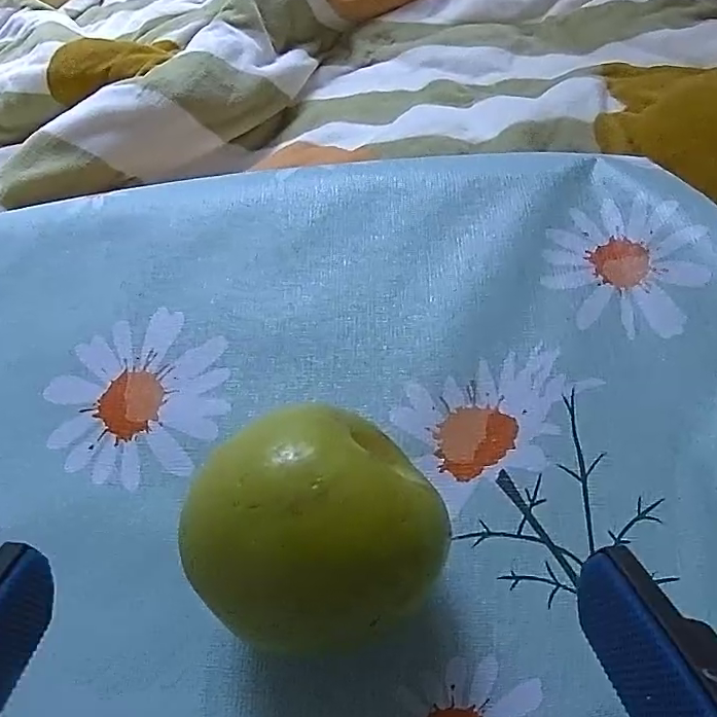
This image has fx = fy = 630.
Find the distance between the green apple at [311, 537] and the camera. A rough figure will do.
4 inches.
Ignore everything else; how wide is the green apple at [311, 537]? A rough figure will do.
2 inches.
